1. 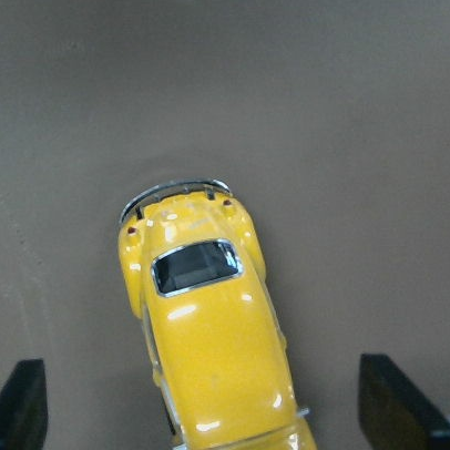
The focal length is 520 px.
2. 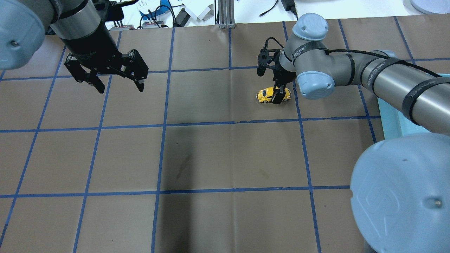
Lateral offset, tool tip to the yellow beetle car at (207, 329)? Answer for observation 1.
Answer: 2 millimeters right.
